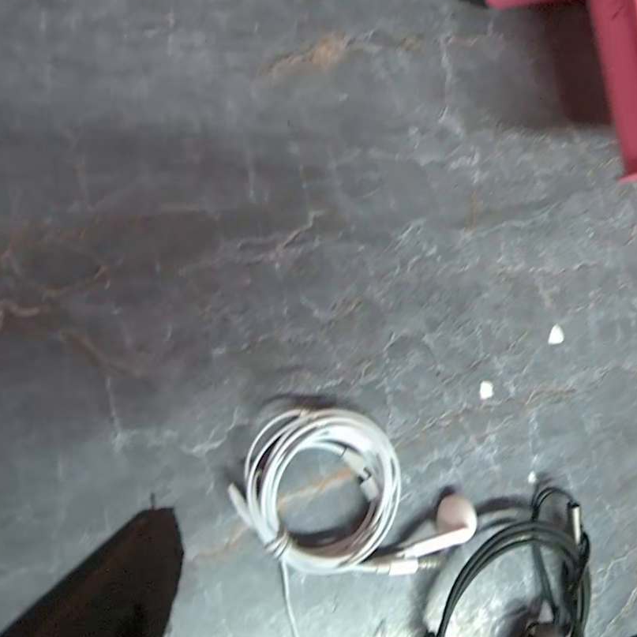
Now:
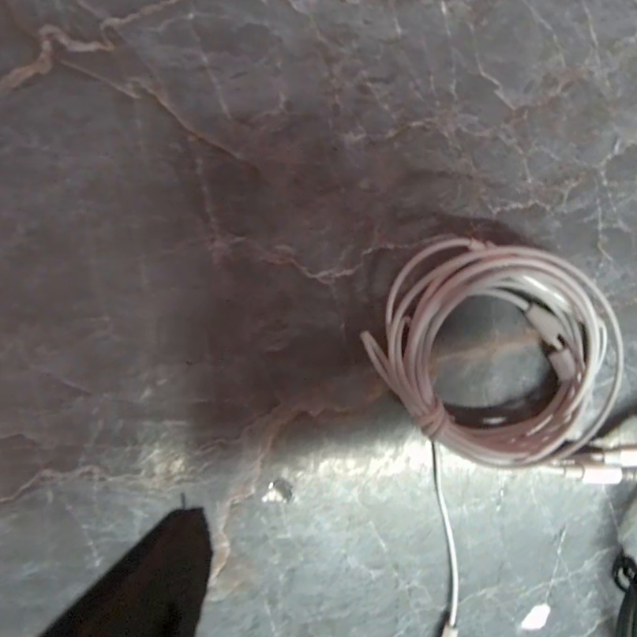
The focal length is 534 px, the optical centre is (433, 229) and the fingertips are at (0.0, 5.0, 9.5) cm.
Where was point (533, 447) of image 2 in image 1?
[352, 554]
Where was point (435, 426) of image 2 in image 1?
[280, 549]
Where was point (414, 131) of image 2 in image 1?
[260, 343]
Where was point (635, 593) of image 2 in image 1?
out of view
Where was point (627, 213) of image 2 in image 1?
[403, 379]
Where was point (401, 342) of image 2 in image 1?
[256, 490]
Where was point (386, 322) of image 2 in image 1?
[244, 477]
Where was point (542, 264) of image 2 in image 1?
[350, 420]
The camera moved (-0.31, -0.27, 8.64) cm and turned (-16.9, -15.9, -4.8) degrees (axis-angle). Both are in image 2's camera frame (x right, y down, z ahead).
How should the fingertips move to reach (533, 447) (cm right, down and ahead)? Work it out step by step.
Match in image 1: (352, 554)
Lens distortion: small, but non-square pixels can throw off triangulation
Depth ≈ 13.5 cm
Right of the camera ≈ 2.5 cm
Down from the camera ≈ 5.2 cm
Offset = (right, down, depth) − fingertips = (2.5, 5.2, 13.5) − (0.0, 5.0, 9.5) = (2.5, 0.2, 4.0) cm
Between the fingers? no
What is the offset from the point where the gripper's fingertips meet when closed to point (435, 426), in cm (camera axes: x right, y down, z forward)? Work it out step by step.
Match in image 1: (280, 549)
Lens distortion: small, but non-square pixels can throw off triangulation
Depth ≈ 13.0 cm
Right of the camera ≈ 0.1 cm
Down from the camera ≈ 4.5 cm
Offset = (right, down, depth) − fingertips = (0.1, 4.5, 13.0) − (0.0, 5.0, 9.5) = (0.1, -0.5, 3.5) cm
Between the fingers? no
